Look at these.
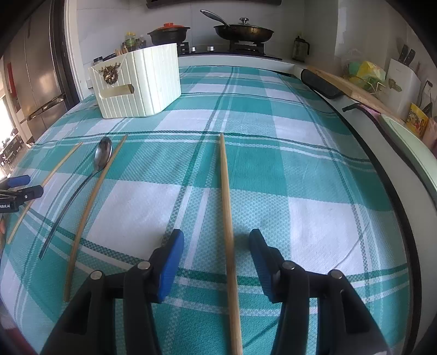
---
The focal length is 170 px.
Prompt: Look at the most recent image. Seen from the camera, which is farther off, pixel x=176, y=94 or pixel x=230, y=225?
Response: Pixel x=176, y=94, by depth.

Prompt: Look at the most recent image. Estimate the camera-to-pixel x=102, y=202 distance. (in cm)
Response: Estimated at 14.6 centimetres.

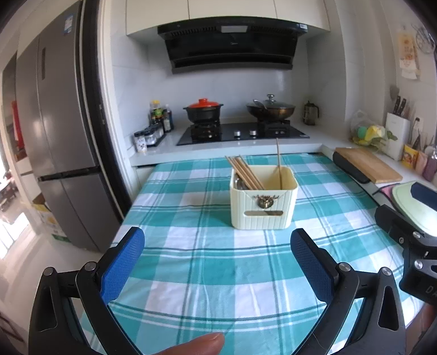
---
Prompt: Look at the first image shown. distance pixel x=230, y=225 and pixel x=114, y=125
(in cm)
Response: Approximately 27.6 centimetres.

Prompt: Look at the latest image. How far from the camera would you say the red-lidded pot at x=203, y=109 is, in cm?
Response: That's 97.0 centimetres.

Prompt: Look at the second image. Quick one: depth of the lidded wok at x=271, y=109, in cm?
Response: Depth: 91.1 centimetres.

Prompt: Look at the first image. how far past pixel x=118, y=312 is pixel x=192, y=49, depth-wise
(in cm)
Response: Just about 51.6 centimetres.

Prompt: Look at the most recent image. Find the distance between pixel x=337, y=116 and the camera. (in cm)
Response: Around 90.0 centimetres.

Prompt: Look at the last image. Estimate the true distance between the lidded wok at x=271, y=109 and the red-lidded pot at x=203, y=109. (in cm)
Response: My estimate is 39.3 centimetres.

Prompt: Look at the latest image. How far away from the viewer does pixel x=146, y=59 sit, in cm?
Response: The depth is 101.6 centimetres.

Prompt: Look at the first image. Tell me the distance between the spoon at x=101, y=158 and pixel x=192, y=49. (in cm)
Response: roughly 75.9 centimetres

